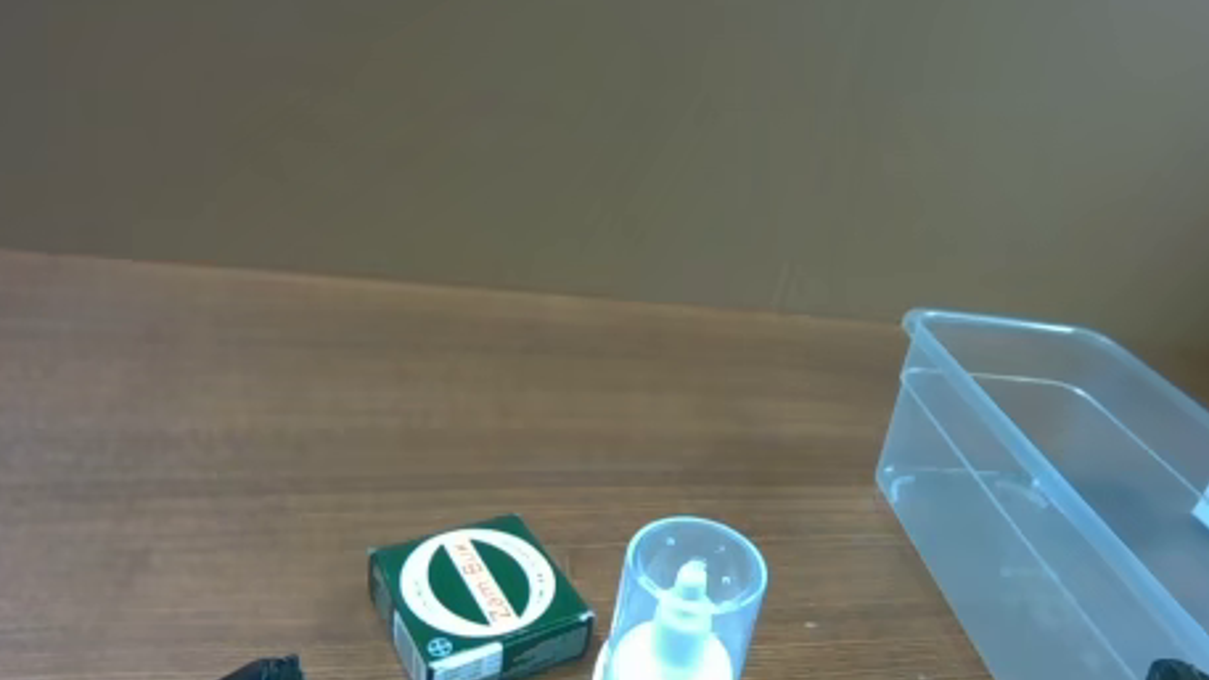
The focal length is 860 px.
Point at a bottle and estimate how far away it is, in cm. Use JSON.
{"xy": [691, 583], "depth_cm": 17.7}
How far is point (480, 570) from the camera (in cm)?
32.8
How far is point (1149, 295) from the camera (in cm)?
75.9
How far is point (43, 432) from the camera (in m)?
0.38
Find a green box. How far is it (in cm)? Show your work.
Pixel: (488, 617)
Edge pixels: (392, 632), (559, 574)
Apparent span = sqrt((559 - 392)**2 + (632 - 574)**2) = 177 px
Actual span ~ 6.4 cm
Distance from the camera = focal length * actual span / apparent span = 860 * 6.4 / 177 = 31.1 cm
